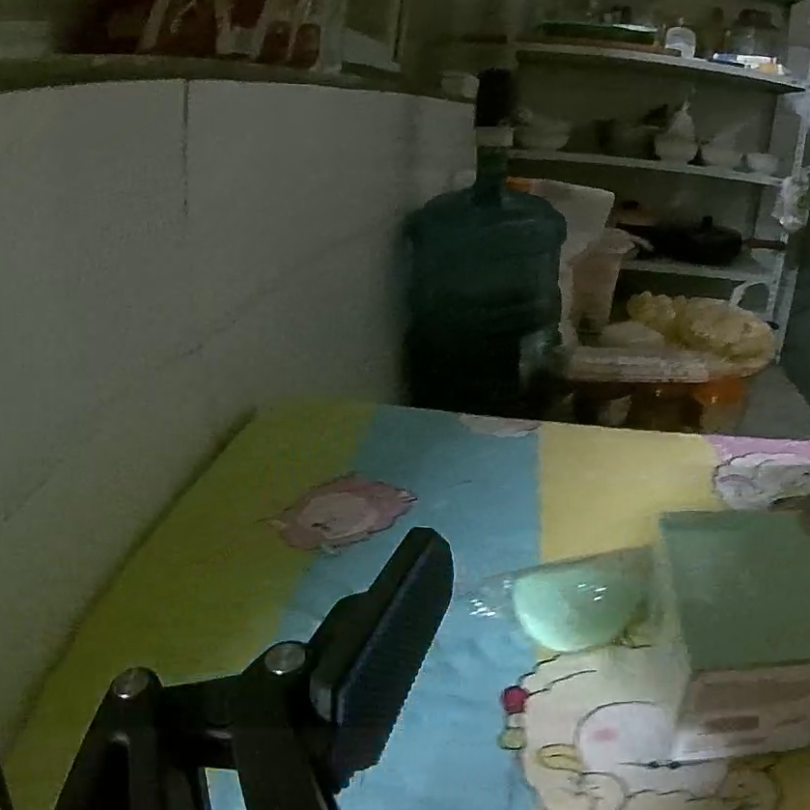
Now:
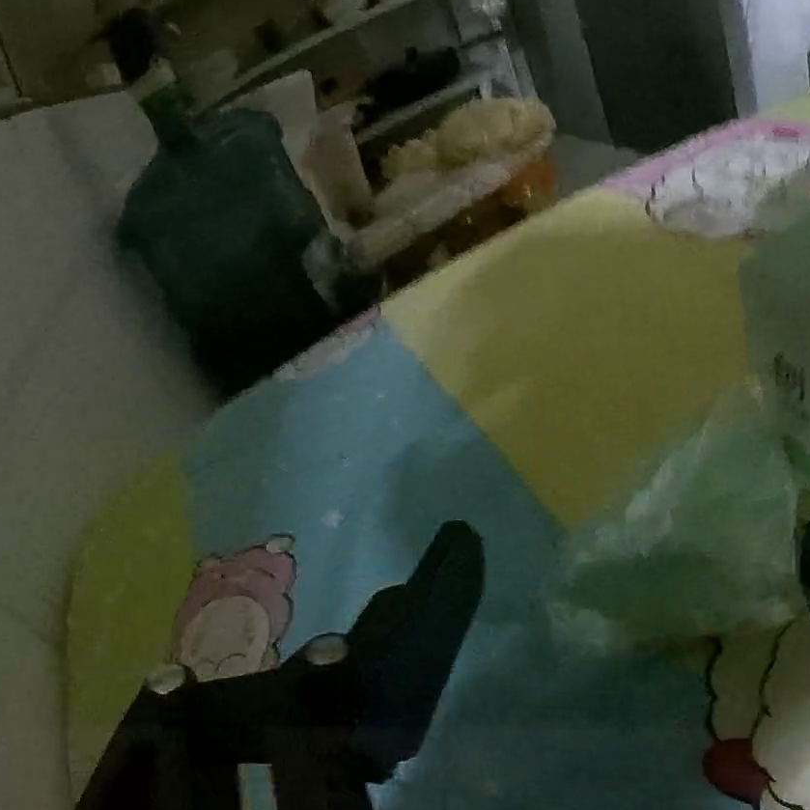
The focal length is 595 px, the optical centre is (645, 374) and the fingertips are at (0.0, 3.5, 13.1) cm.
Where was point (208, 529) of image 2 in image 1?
[366, 460]
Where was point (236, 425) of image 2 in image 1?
[415, 421]
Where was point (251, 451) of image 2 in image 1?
[416, 441]
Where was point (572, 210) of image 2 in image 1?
[684, 440]
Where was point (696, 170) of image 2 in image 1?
[766, 462]
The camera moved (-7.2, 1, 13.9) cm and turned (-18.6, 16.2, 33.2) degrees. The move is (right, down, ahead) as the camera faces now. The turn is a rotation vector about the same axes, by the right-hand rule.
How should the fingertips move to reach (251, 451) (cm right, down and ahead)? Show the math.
In image 1: (416, 441)
Lens distortion: too large to triangulate
Depth ≈ 20.7 cm
Right of the camera ≈ -16.5 cm
Down from the camera ≈ 3.2 cm
From the fingertips = (right, down, depth) − fingertips = (-16.5, 3.2, 20.7) − (0.0, 3.5, 13.1) = (-16.5, -0.3, 7.6) cm
Between the fingers? no
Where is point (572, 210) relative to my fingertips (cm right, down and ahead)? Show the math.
In image 1: (684, 440)
Lens distortion: small
Corrected for the turn = (684, 440) rotated by (18.6, -16.2, -33.2) degrees = (495, 270)
Disparity in x = 495 − 572 = -77 px
Pixels from centre = 495 − 645 = -150 px
Depth = (focal length × move right − pixels from centre × move ahead) ÷ disparity = (595 × (-7.2) − (-150) × 13.9) ÷ (-77) = (-4284 − (-2085)) ÷ (-77) = -2199 ÷ (-77) = 28.6 cm
Right of the camera ≈ -3.7 cm
Down from the camera ≈ -8.1 cm
From the fingertips = (right, down, depth) − fingertips = (-3.7, -8.1, 28.6) − (0.0, 3.5, 13.1) = (-3.7, -11.6, 15.5) cm
Between the fingers? no
